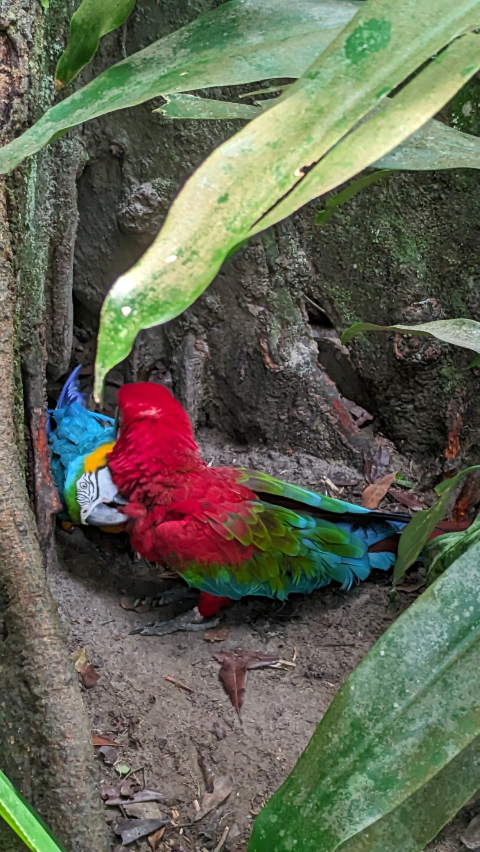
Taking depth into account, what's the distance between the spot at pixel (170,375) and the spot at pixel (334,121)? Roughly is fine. 3 feet
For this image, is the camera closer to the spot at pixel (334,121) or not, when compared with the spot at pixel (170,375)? yes
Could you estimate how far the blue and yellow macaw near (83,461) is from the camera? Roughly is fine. 4 feet
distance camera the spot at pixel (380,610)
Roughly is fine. 4 feet
